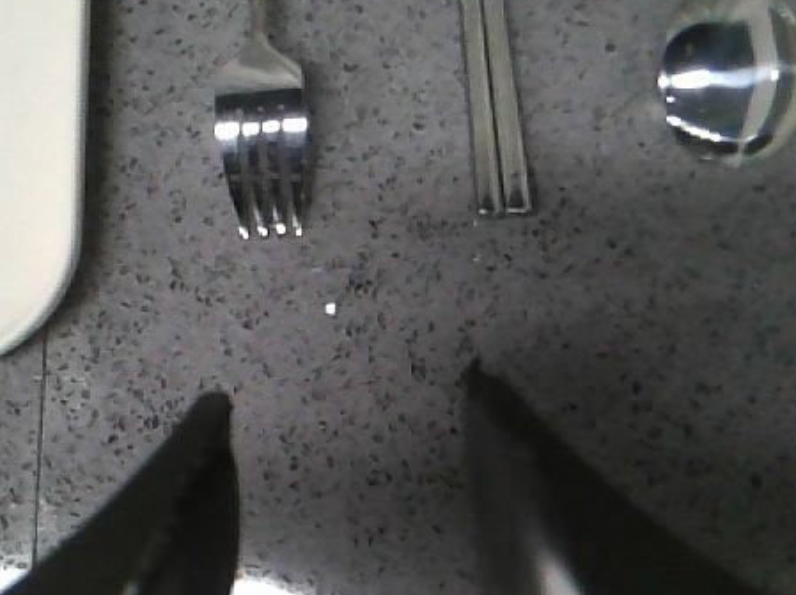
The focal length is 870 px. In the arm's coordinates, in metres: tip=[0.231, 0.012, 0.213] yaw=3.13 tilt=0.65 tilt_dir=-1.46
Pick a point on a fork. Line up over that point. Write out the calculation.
Fork: at (259, 87)
Going straight down, the gripper lands at: (396, 456)
Error right in the picture ≈ -0.032 m
Error up in the picture ≈ 0.096 m
Picture right, in the arm's axes = (cos(yaw), sin(yaw)) = (cos(3.13), sin(3.13)) = (-1.000, 0.012)
Picture up, in the arm's axes = (-sin(yaw), cos(yaw)) = (-0.012, -1.000)
Move = error right * picture right + error up * picture up = -0.032 * (-1.000, 0.012) + 0.096 * (-0.012, -1.000) = (0.031, -0.096) m
Goal = tip + move = (0.231, 0.012) + (0.031, -0.096) = (0.262, -0.084) m
Length of the move = sqrt(0.031^2 + (-0.096)^2) = 0.101 m
Lined up to begin with (within 0.02 m)? 0.101 >= 0.02, so no
